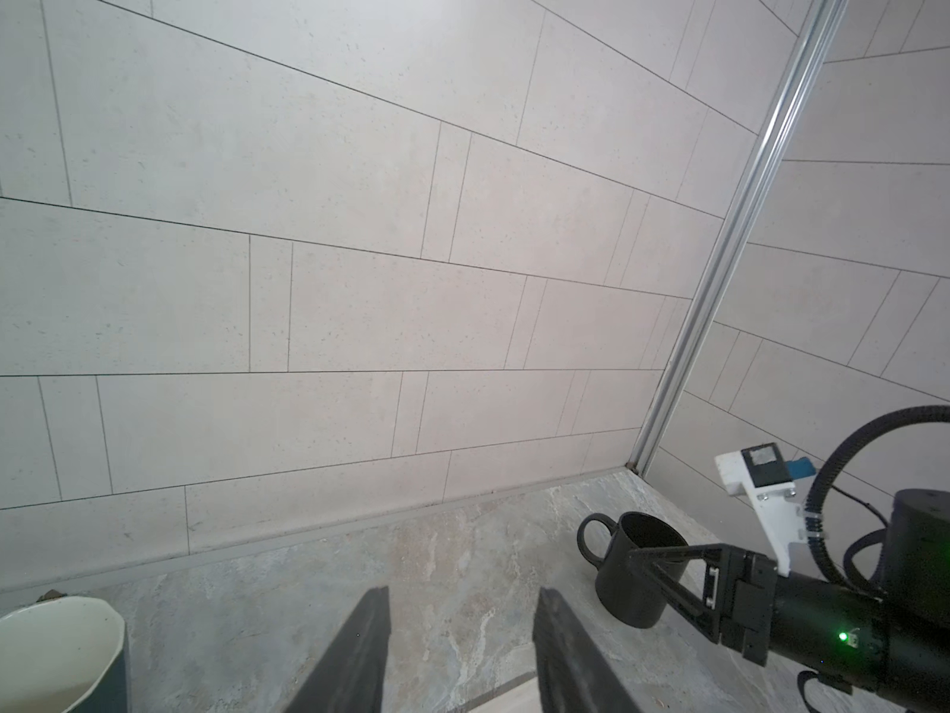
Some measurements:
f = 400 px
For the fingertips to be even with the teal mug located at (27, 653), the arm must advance 9.5 centimeters.
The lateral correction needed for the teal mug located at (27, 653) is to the left.
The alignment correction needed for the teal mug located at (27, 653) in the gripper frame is 27.6 centimeters left and 17.2 centimeters down.
